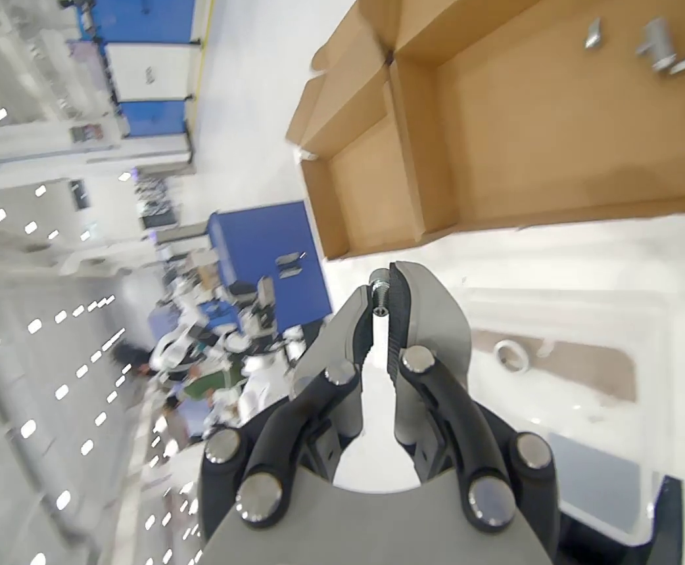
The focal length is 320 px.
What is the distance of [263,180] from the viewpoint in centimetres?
319.7

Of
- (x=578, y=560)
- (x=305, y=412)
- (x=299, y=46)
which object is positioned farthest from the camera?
(x=299, y=46)

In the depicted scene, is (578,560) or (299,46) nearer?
(578,560)

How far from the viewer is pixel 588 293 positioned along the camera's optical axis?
1.001 feet

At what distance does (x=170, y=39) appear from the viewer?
3.896m

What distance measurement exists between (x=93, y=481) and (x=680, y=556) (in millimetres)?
7258

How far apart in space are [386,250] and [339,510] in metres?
0.452

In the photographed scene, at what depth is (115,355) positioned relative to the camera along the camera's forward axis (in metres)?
6.660

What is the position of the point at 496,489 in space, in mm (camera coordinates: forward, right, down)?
(56, 29, 39)

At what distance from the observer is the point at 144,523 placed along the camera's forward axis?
4921 millimetres

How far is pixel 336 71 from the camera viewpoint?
1.660ft

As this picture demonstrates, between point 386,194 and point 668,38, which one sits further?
point 386,194

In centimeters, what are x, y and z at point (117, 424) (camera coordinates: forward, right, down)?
(629.5, -440.8, 277.6)

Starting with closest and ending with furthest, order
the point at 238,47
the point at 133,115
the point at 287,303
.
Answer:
the point at 287,303 → the point at 238,47 → the point at 133,115

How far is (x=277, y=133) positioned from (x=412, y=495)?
2934 mm

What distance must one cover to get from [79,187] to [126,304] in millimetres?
2420

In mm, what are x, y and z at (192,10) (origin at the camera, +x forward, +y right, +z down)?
(3561, -1726, -3141)

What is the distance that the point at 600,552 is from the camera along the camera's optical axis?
1.999 feet

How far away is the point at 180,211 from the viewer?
6.404 m

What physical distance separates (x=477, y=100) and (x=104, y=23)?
494.1 centimetres

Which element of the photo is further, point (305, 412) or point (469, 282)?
point (469, 282)

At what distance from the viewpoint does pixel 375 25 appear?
0.349 metres

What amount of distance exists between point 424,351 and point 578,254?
313 millimetres
